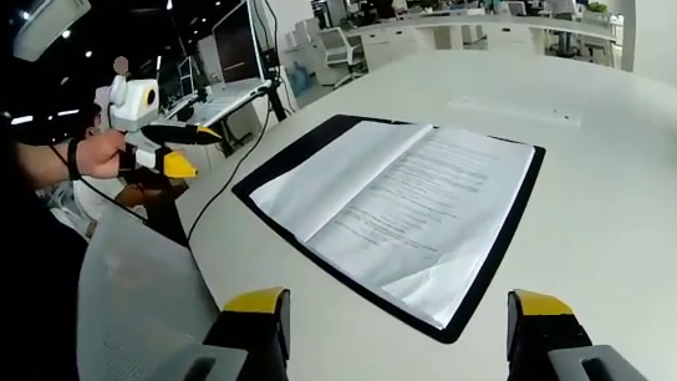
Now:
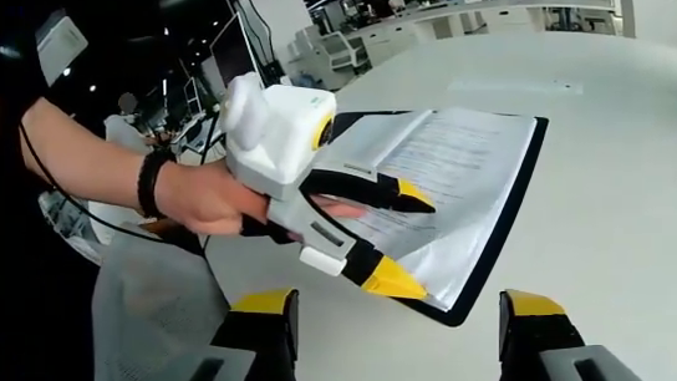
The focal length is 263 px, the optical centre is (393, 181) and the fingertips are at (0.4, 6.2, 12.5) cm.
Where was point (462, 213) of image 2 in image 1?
[459, 233]
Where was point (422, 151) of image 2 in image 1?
[421, 168]
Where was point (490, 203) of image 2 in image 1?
[488, 226]
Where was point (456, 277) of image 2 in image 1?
[452, 298]
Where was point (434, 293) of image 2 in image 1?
[431, 312]
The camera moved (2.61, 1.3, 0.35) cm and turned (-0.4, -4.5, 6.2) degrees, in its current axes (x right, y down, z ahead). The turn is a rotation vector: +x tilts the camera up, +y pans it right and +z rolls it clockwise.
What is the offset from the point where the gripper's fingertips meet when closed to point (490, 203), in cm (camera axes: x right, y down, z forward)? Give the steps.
Same point in image 1: (488, 226)
Lens distortion: small
With the camera's turn undone = (488, 226) rotated by (0.4, 4.5, -6.2) degrees = (516, 214)
Disparity in x = 516 - 490 = 26 px
Pixels from centre = 516 - 393 = 123 px
Depth = (focal length * move right - pixels from centre * move ahead) / disparity = (263 * 2.61 - 123 * 0.35) / 26 = (686.43 - 43.05) / 26 = 643.38 / 26 = 24.7 cm
Right of the camera: about 9.6 cm
Down from the camera: about 2.2 cm
Offset = (right, down, depth) - fingertips = (9.6, 2.2, 24.7) - (0.4, 6.2, 12.5) = (9.2, -4.0, 12.2) cm
Between the fingers? no
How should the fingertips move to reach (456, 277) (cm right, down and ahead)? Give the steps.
Same point in image 1: (452, 298)
Lens distortion: too large to triangulate
Depth: about 20.1 cm
Right of the camera: about 5.1 cm
Down from the camera: about 7.9 cm
Offset = (right, down, depth) - fingertips = (5.1, 7.9, 20.1) - (0.4, 6.2, 12.5) = (4.7, 1.7, 7.6) cm
Between the fingers? no
